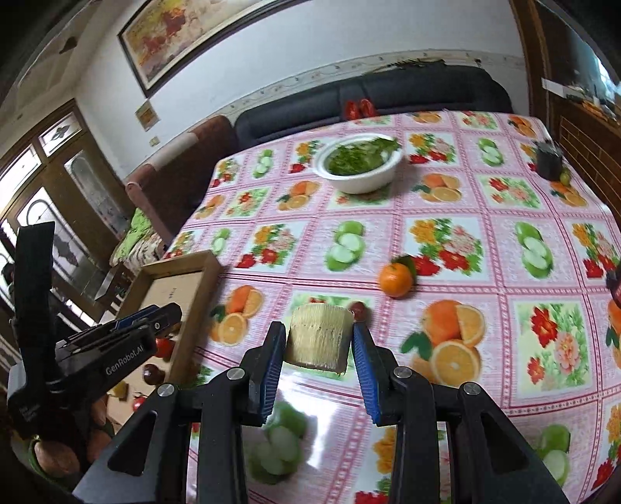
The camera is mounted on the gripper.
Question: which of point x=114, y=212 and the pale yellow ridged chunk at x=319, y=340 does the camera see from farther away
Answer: point x=114, y=212

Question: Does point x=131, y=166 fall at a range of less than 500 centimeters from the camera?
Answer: yes

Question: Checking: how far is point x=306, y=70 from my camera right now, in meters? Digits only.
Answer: 1.22

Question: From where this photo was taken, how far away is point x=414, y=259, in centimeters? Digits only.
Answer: 25

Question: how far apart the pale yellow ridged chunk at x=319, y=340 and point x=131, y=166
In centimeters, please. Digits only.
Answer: 348

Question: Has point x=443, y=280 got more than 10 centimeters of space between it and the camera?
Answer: yes

